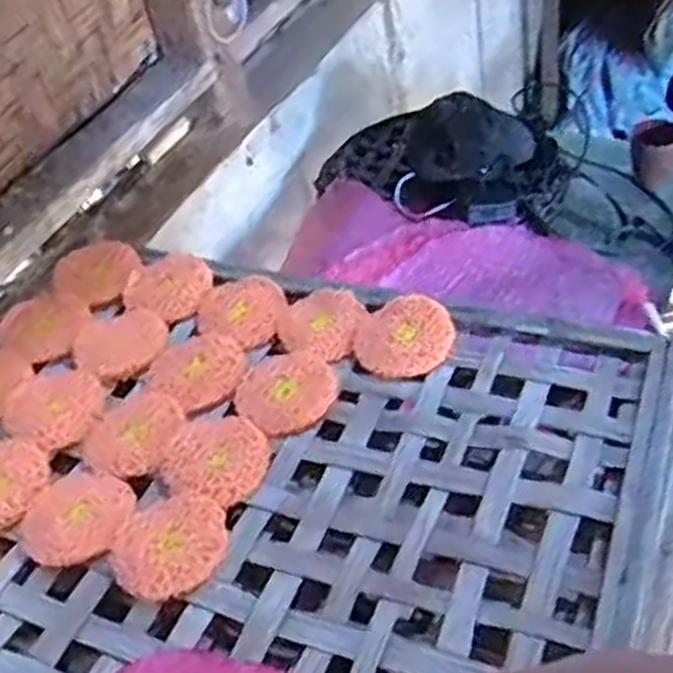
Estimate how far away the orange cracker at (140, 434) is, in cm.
69.7
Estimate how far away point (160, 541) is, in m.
0.61
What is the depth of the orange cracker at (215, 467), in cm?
67.2
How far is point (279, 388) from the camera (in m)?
0.71
